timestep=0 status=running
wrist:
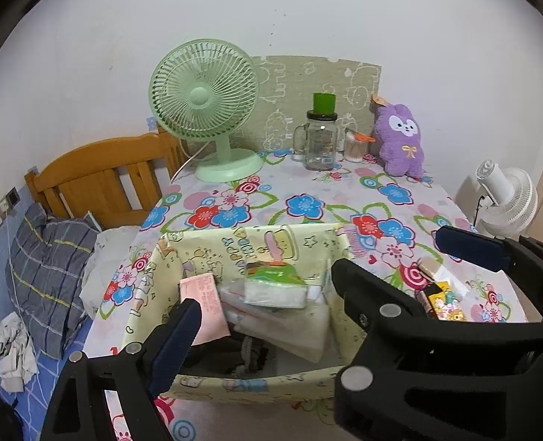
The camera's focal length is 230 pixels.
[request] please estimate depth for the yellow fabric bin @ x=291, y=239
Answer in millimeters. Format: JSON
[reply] {"value_mm": 233}
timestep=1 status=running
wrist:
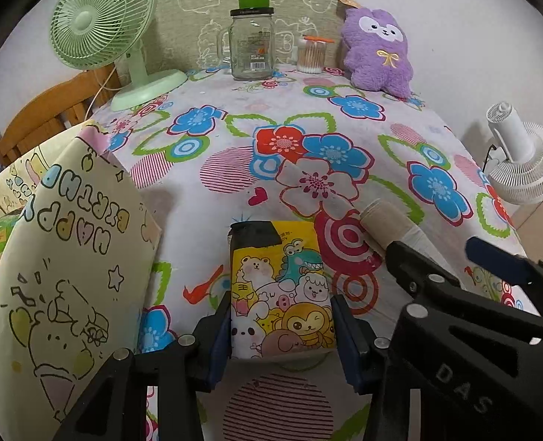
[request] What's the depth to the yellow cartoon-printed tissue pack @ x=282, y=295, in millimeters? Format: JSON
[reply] {"value_mm": 102}
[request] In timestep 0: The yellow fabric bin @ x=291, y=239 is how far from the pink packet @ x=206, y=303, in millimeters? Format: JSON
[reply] {"value_mm": 106}
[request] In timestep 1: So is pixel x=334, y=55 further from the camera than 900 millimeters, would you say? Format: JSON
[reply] {"value": false}
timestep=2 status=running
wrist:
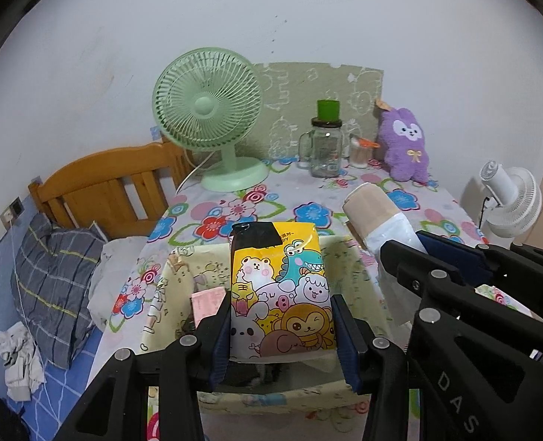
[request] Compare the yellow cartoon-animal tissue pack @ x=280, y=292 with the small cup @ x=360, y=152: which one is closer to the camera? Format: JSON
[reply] {"value": "yellow cartoon-animal tissue pack"}
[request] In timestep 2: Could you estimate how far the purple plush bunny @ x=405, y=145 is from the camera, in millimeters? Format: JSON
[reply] {"value_mm": 497}
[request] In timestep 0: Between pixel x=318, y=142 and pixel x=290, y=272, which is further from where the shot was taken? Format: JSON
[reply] {"value": "pixel x=318, y=142"}
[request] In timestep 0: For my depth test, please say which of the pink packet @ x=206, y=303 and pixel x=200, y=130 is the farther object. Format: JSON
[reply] {"value": "pixel x=200, y=130"}
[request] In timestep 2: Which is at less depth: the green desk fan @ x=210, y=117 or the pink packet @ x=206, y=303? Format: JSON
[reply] {"value": "pink packet"}
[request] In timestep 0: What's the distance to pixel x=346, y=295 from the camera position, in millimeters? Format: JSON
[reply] {"value_mm": 81}
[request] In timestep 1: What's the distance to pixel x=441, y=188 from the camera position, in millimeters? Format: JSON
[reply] {"value_mm": 184}
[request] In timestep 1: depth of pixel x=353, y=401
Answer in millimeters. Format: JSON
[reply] {"value_mm": 87}
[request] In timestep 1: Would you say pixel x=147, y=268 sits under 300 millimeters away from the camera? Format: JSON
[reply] {"value": true}
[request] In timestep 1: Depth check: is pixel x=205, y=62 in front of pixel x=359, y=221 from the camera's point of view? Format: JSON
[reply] {"value": false}
